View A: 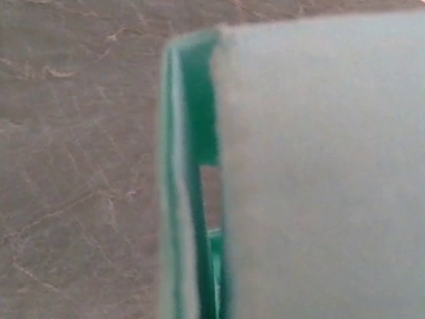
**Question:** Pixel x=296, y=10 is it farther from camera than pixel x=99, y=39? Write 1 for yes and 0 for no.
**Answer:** 1

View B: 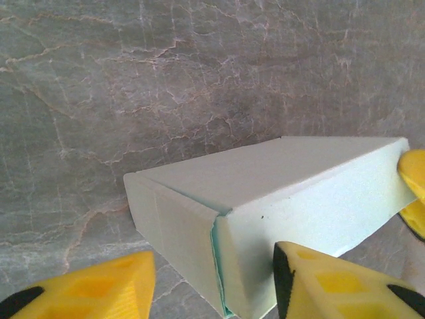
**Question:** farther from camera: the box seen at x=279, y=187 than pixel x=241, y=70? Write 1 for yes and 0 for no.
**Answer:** 0

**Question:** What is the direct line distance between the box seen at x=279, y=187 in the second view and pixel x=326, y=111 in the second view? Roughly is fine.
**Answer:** 217 millimetres

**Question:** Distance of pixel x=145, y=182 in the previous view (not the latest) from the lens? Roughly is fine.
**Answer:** 266 millimetres

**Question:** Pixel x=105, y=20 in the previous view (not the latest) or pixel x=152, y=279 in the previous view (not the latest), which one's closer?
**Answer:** pixel x=152, y=279 in the previous view (not the latest)

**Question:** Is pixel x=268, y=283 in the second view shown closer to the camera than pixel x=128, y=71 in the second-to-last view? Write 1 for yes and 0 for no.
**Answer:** 1

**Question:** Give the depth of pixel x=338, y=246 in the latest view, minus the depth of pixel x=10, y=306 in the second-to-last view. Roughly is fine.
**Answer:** -84 millimetres

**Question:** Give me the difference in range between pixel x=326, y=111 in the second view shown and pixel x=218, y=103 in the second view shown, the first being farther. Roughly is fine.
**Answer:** 83 millimetres

